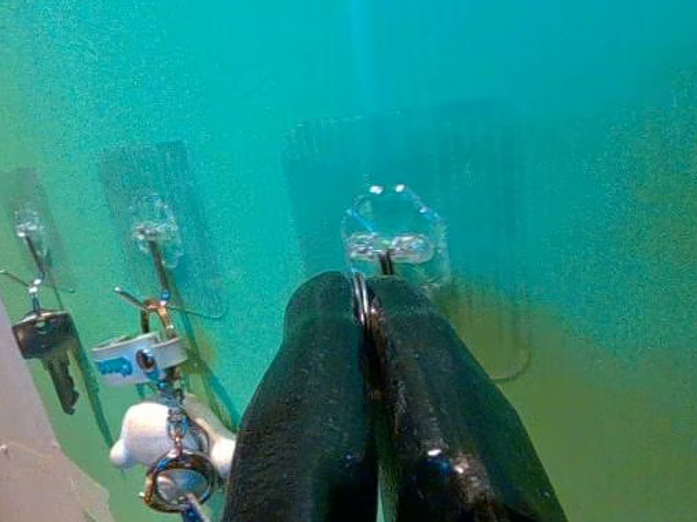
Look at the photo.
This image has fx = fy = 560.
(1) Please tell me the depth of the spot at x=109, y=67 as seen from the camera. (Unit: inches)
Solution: 6.3 inches
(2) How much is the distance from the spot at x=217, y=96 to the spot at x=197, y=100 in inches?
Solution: 0.3 inches
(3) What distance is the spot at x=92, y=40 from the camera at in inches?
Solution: 6.3 inches
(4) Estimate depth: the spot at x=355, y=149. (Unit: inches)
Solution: 4.6 inches
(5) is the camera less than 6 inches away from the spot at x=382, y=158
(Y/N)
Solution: Y
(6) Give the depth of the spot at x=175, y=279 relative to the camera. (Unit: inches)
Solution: 7.1 inches
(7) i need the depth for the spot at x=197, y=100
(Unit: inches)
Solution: 5.6 inches
